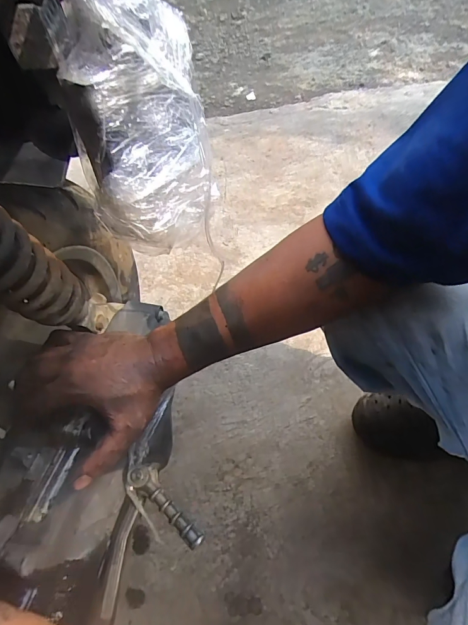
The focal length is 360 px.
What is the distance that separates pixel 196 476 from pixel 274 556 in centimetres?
16.3

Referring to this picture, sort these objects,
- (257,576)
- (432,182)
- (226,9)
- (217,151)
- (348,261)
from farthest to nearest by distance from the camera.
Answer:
1. (226,9)
2. (217,151)
3. (257,576)
4. (348,261)
5. (432,182)

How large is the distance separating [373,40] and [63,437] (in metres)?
2.352

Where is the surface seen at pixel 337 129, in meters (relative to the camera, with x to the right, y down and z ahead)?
(0.347, -0.610, 1.209)

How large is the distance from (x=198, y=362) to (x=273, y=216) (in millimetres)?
695

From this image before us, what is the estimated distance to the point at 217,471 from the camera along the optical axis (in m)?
0.604

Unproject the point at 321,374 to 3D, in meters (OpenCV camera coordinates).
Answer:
(0.168, 0.119, 0.700)

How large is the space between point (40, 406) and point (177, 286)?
545 millimetres

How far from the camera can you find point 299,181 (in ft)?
3.395

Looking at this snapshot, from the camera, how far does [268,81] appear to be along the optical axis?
1.605 m

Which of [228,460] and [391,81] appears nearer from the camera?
[228,460]

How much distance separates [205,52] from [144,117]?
1865mm

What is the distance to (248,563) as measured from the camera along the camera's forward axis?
0.535 metres

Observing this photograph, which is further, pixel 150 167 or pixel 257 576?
pixel 257 576

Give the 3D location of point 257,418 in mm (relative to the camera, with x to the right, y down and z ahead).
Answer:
(42, 191, 655)

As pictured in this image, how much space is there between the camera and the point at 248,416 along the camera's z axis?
65.8 centimetres

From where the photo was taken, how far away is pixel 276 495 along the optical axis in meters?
0.583

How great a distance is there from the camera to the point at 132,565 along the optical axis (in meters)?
0.528

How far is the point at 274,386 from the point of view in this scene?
2.254 ft

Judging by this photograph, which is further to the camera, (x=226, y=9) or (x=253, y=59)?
(x=226, y=9)

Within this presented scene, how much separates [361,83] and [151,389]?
1.783m

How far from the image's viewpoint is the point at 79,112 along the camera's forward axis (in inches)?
8.27

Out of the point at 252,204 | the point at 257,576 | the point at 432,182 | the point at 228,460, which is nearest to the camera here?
the point at 432,182
